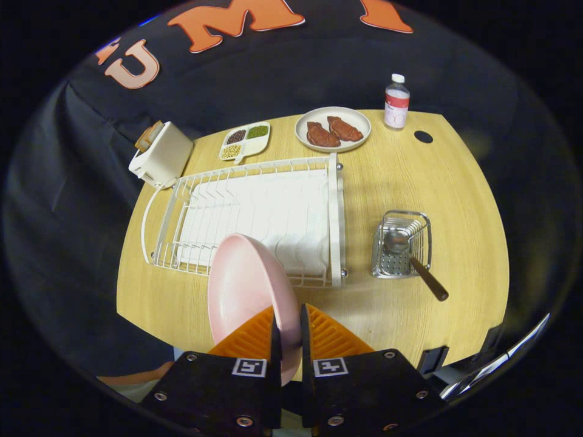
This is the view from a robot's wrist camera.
As far as I can tell, the dish rack located at 259,212 is forty centimetres from the camera.
The distance between the lens and the wooden worktop located at 442,194 is thirty-two centimetres.
The depth of the small metal basket located at 402,246 is twenty-eight centimetres.
The surface at 262,216 is at a depth of forty centimetres.
The camera is separated from the surface at 179,270 by forty centimetres.
